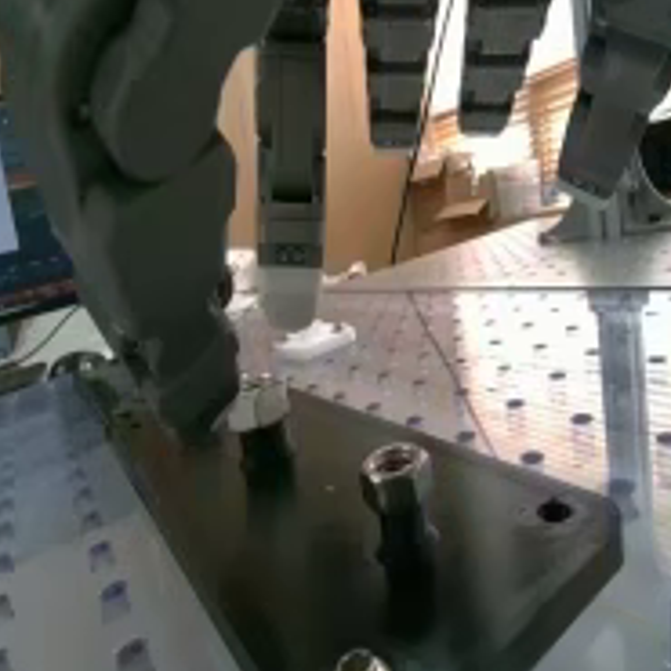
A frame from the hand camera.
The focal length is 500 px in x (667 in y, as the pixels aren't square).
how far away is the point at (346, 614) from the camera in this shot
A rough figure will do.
9 cm
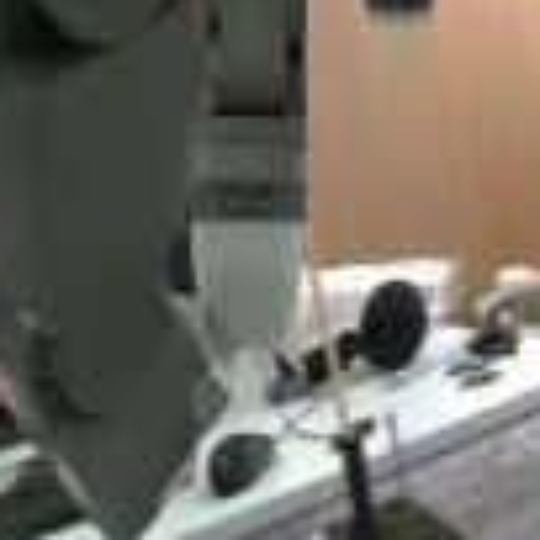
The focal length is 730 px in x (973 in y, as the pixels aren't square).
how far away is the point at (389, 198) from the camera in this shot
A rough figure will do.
274 cm
